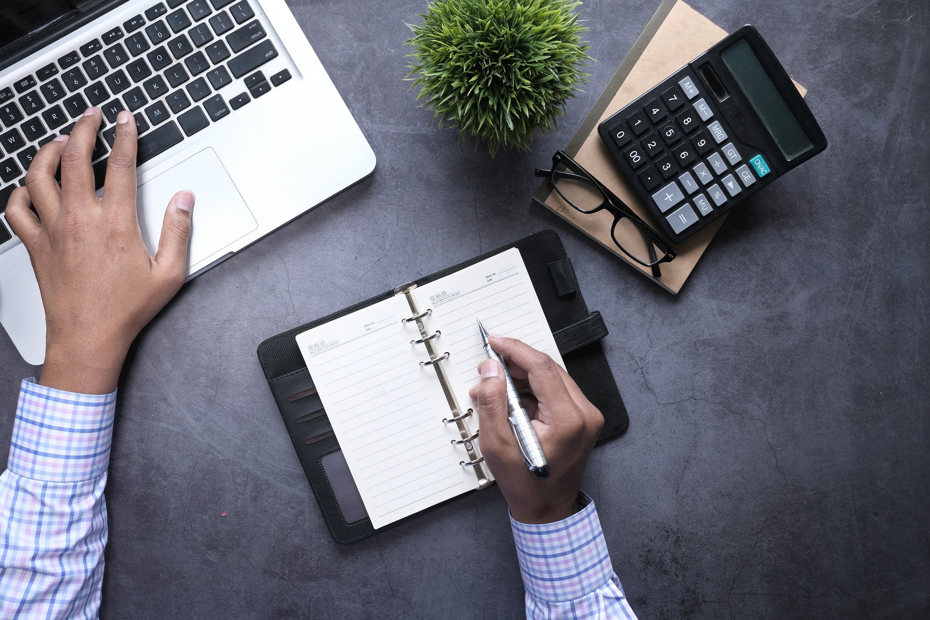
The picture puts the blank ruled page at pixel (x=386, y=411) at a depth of 52.0 cm.
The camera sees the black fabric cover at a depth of 53.1 cm.
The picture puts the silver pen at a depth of 46.0 cm.
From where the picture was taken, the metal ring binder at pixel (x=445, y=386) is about 52.1 cm away.
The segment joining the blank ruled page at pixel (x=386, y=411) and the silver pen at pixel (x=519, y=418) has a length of 12.2 cm.
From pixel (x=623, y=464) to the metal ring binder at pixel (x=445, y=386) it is 17.7 cm.
